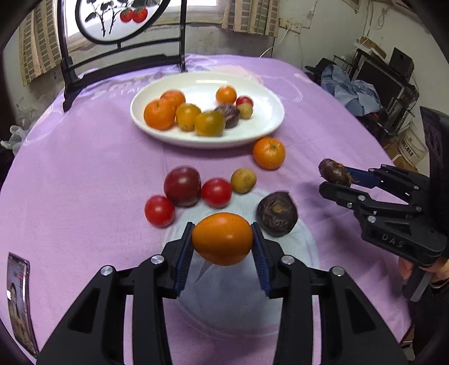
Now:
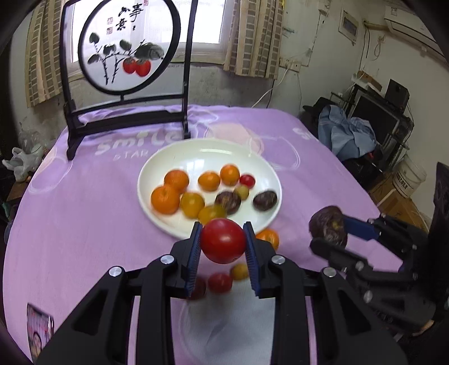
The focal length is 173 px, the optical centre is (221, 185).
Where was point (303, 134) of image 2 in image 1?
[305, 79]
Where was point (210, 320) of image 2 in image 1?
hidden
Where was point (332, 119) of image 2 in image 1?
[336, 79]
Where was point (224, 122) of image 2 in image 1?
[222, 64]
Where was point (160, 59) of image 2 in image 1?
[157, 5]
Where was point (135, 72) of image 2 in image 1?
[132, 20]
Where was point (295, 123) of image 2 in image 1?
[296, 71]
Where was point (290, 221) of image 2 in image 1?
[295, 142]
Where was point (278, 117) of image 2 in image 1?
[278, 65]
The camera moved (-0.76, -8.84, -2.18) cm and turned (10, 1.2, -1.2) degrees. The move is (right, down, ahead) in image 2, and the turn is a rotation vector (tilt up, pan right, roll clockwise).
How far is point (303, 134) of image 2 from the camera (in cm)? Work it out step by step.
Match in image 1: (305, 79)
Lens distortion: too large to triangulate
Depth ≈ 52.8 cm
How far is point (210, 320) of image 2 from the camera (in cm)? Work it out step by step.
Match in image 1: hidden, so can't triangulate
Depth ≈ 16.9 cm
